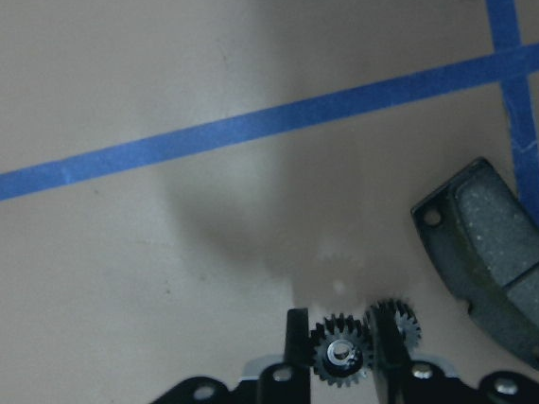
Question: The distance from the gripper fingertips to the bearing gear near (341, 342) is what in cm? Answer in a sentence.
Answer: The separation between the fingertips and the bearing gear near (341, 342) measures 0.9 cm.

